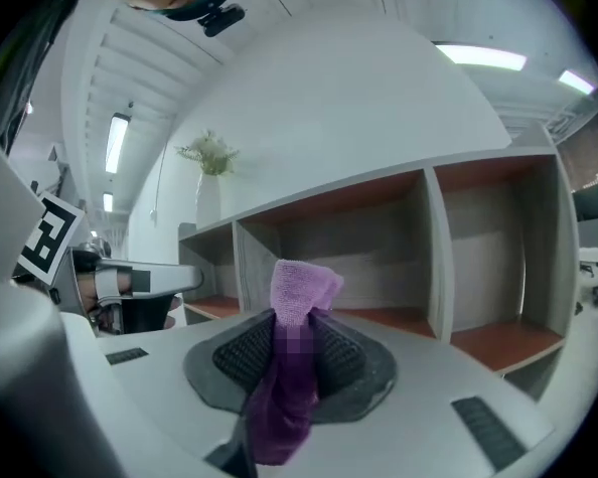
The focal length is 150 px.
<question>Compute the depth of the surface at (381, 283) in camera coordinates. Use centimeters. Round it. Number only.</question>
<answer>27</answer>
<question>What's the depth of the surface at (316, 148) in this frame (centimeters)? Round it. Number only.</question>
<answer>35</answer>
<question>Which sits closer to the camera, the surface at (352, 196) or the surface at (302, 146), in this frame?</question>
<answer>surface at (352, 196)</answer>
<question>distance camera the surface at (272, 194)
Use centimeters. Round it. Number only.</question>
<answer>41</answer>
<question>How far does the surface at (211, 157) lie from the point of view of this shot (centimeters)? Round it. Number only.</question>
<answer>38</answer>
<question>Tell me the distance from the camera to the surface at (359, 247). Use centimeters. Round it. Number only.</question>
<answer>30</answer>
